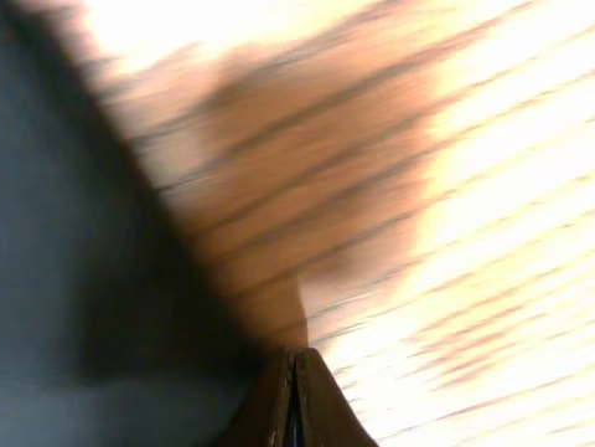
Estimate how far from the lens the spot at pixel 98,42 is. In cm, please.
7.7 centimeters

Checking: how far is the spot at pixel 559,286 from my camera right now (cm)?
10.2 centimeters

What is the true 3D distance from the spot at pixel 123,307 to the spot at pixel 27,114 (cm)?
4.5 centimeters

If I'm looking through this camera, how far away is the spot at pixel 27,114 (cm)?
7.9 centimeters

what is distance of the spot at pixel 508,135 to the camera
In cm, please.
9.0 centimeters

For this image, determine the depth of the spot at pixel 25,58. In cm, please.
7.6 centimeters

Camera distance of the spot at pixel 123,307 (cm)?
9.3 centimeters

